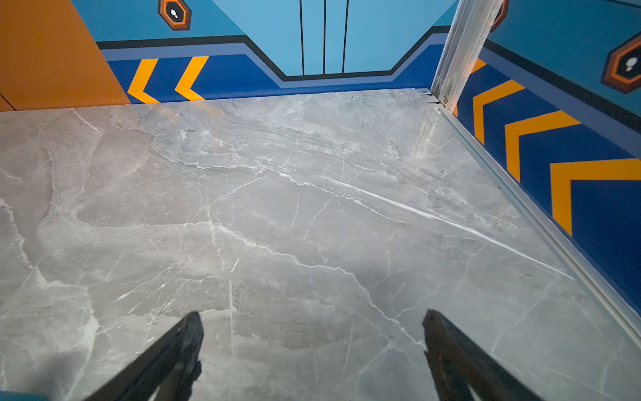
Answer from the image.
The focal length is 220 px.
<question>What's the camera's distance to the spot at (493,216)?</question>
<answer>It's about 22.2 cm away.</answer>
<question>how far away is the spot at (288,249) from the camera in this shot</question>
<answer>Around 20.2 cm.</answer>
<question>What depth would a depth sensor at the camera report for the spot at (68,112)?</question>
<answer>About 36.5 cm from the camera.</answer>
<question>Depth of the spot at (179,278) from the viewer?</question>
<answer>Its depth is about 18.6 cm.</answer>
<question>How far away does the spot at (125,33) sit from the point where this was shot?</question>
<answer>I'd estimate 34.5 cm.</answer>
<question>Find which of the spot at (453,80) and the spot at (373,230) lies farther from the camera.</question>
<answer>The spot at (453,80) is the farther one.</answer>
